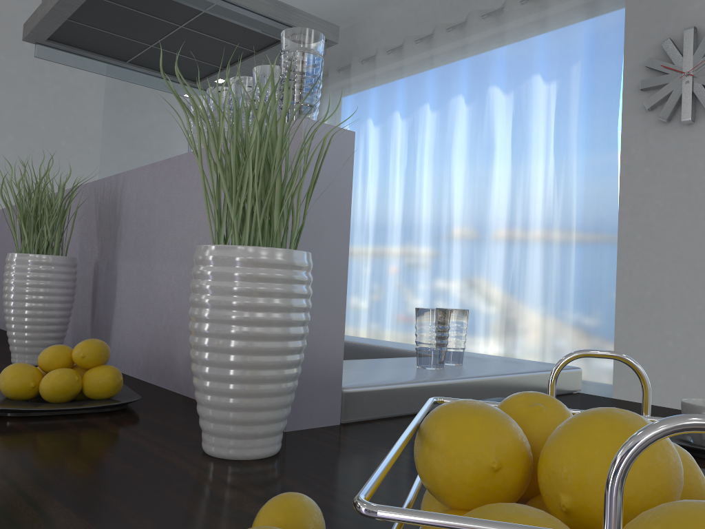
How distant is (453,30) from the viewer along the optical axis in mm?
4608

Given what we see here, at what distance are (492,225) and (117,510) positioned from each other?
3.91 m

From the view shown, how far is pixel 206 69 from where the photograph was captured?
9.25 ft

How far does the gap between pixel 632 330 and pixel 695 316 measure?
33 centimetres

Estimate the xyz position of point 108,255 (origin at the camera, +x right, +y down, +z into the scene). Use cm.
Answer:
(-57, -2, 143)

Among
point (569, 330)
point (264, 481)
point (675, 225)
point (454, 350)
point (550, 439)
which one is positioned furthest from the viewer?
point (569, 330)

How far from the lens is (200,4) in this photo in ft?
6.68

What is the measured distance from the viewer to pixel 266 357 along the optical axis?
69 cm

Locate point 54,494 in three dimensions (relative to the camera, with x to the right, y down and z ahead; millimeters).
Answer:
(-274, 212, 563)

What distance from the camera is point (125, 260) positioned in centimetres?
135

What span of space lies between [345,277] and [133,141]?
458cm

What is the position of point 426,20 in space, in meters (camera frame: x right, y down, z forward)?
(0.59, -1.96, 4.91)

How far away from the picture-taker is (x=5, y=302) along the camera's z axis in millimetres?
1344

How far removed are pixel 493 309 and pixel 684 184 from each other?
1.43 meters

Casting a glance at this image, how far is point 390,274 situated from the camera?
495cm

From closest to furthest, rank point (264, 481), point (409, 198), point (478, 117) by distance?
point (264, 481)
point (478, 117)
point (409, 198)

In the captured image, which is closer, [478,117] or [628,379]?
[628,379]

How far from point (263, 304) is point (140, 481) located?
0.72ft

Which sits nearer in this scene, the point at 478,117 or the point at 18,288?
the point at 18,288

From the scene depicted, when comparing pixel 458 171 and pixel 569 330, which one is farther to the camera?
pixel 458 171

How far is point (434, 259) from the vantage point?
4541 mm

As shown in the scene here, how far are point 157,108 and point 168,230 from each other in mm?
4348

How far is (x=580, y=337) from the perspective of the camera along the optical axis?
367 cm
